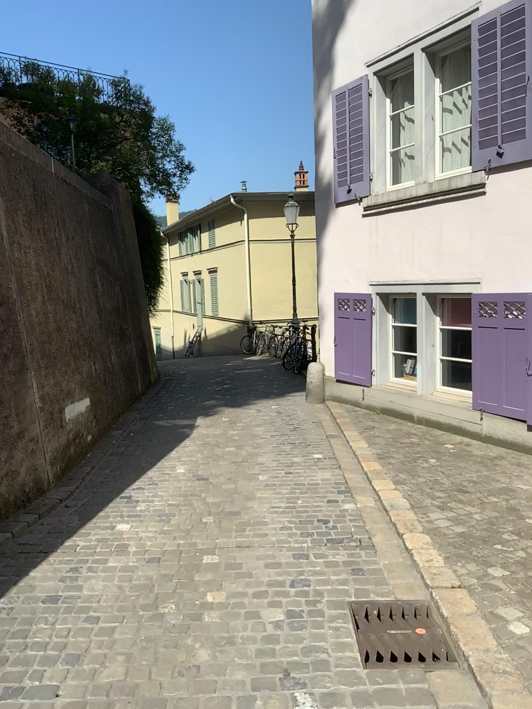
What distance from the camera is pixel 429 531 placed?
3.46 meters

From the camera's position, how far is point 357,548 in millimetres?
3371

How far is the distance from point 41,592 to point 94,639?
1.94 feet

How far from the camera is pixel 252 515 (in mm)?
3941

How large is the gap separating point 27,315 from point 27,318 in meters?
0.02

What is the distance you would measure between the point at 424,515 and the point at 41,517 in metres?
2.50

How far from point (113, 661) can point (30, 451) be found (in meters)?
2.22

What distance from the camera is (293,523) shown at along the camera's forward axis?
3766mm

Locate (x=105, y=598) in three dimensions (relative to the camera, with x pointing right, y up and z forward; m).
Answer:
(-0.78, -1.18, 2.86)

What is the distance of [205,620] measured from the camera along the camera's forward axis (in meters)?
2.62

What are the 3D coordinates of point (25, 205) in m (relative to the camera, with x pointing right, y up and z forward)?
(-1.96, 1.19, 4.80)

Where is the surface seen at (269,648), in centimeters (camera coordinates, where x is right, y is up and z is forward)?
(1, -120, 240)

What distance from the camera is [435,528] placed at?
3.50 meters

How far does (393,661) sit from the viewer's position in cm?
231

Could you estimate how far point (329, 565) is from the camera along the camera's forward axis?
3.17 metres

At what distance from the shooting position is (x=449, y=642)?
2.39 m

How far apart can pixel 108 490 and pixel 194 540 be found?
130cm
